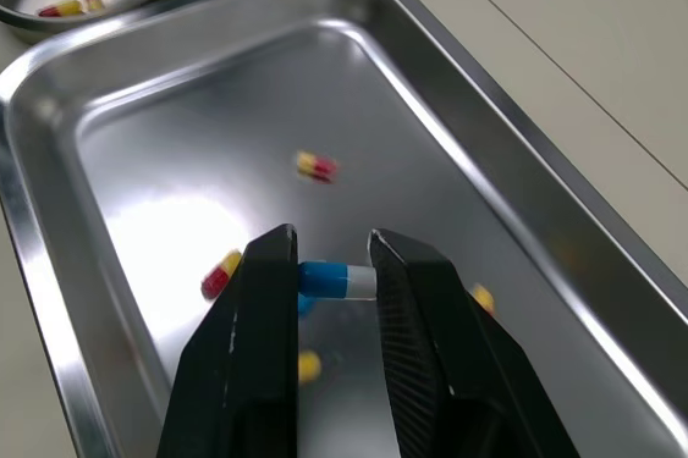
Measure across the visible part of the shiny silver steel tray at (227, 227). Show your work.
Physical size: about 23.8 cm
Edge pixels: (10, 227), (627, 227)
Size in pixels = 627 - 10 = 617 px
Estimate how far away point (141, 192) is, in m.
0.210
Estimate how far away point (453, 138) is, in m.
0.230
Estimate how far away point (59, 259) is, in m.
0.178
